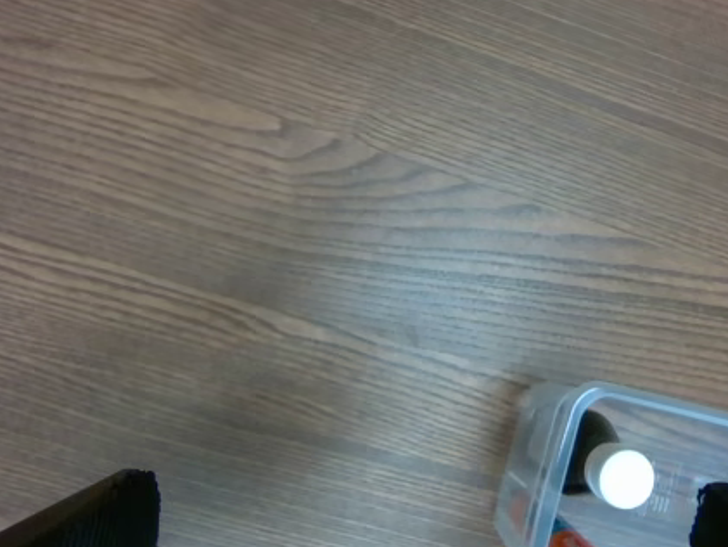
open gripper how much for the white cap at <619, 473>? The physical width of the white cap at <619, 473> comes out to 3.5 cm.
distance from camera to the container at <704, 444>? From where the picture was taken, the container at <704, 444> is about 41.7 cm away.
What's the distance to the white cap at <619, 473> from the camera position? The distance from the camera to the white cap at <619, 473> is 28.1 cm.
